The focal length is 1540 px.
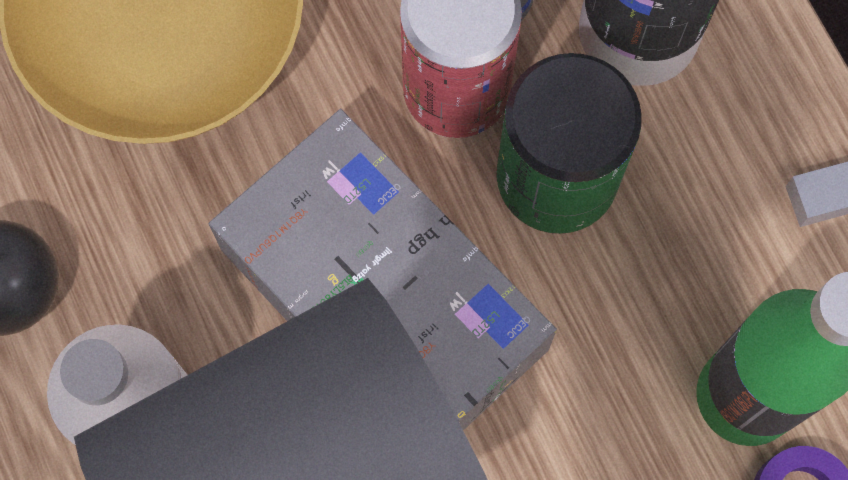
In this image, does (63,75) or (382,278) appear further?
(63,75)

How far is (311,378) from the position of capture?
0.440 m

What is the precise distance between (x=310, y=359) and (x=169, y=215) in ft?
1.648

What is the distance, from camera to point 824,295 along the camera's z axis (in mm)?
678

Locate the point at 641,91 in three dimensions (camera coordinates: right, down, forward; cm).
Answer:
(13.4, -9.2, 95.0)

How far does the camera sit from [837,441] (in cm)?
89.2

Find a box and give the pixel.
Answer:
[393, 241]

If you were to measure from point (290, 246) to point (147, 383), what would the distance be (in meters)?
0.135

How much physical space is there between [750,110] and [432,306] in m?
0.247

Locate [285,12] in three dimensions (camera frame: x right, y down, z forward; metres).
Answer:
(-0.084, -0.137, 0.930)

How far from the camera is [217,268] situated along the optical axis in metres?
0.920

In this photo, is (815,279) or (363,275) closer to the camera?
(363,275)

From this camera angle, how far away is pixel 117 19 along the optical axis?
3.147 feet

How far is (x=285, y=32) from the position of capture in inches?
36.35

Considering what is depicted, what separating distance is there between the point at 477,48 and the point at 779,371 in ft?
0.769

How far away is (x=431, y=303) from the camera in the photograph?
2.795 ft

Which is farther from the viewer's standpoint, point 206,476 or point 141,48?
point 141,48

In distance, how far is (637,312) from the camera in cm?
91.3

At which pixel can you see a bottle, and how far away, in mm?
[778, 365], 743 mm
